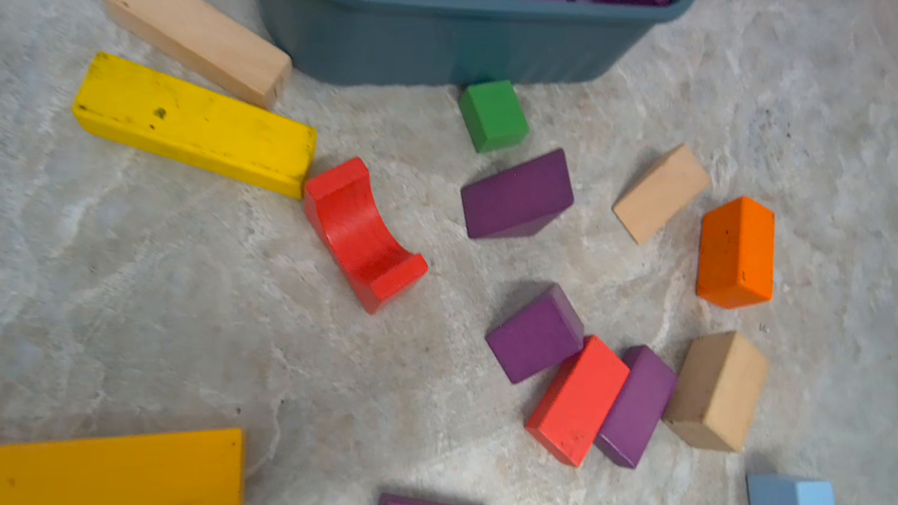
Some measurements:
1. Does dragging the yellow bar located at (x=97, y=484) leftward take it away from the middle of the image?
yes
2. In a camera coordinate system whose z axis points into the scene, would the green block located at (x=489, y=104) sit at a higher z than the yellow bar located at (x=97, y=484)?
yes
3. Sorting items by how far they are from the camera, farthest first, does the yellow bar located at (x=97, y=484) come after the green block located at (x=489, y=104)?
yes
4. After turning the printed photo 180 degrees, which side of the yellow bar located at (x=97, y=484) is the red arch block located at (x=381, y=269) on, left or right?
left
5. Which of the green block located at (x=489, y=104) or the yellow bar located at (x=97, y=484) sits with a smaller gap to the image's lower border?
the yellow bar
